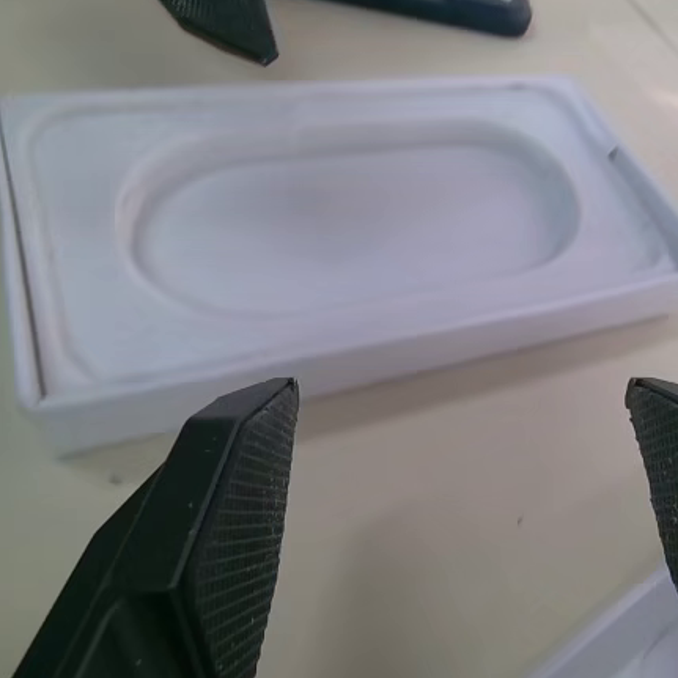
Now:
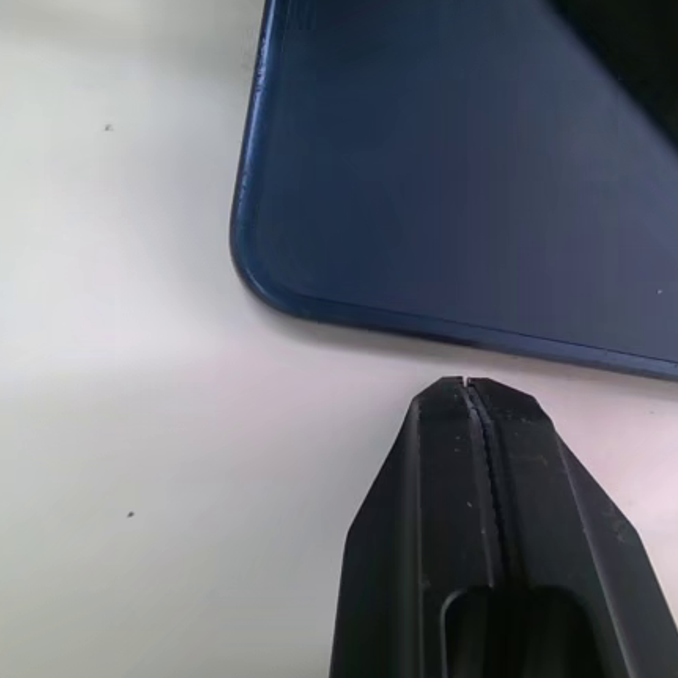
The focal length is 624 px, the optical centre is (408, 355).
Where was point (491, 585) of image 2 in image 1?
on the gripper
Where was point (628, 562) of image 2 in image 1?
on the gripper
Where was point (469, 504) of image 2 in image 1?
on the gripper
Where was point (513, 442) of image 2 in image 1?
on the gripper
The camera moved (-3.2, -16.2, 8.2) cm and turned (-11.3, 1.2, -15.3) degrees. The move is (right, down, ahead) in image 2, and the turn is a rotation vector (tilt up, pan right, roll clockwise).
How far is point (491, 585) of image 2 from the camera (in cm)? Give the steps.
In image 1: it moves with the camera, so can't triangulate
Depth: about 5.5 cm
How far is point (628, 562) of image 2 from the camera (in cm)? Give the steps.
In image 1: it moves with the camera, so can't triangulate
Depth: about 6.2 cm
